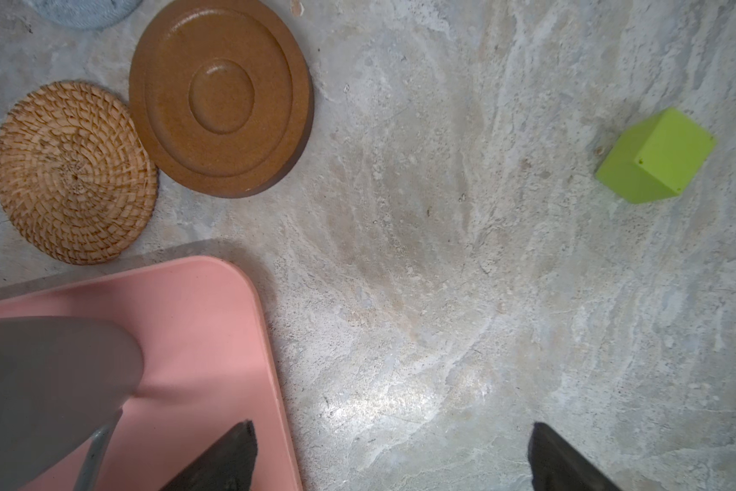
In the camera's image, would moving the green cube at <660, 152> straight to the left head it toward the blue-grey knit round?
yes

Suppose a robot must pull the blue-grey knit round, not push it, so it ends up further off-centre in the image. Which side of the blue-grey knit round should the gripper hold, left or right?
left

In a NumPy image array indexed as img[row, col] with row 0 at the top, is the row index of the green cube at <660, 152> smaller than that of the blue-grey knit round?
no

